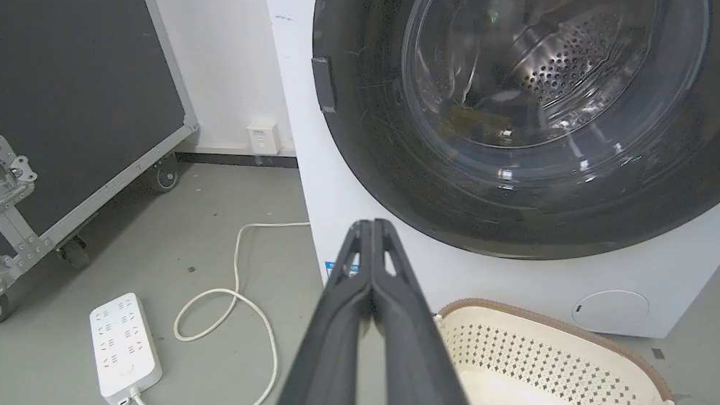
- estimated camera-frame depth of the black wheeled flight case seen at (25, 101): 703 millimetres
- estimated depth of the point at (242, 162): 1299 millimetres
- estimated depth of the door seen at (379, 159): 455 millimetres
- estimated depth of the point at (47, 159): 759 millimetres
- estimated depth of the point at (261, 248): 918 millimetres
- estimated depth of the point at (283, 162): 1252 millimetres
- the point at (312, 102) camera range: 458 millimetres
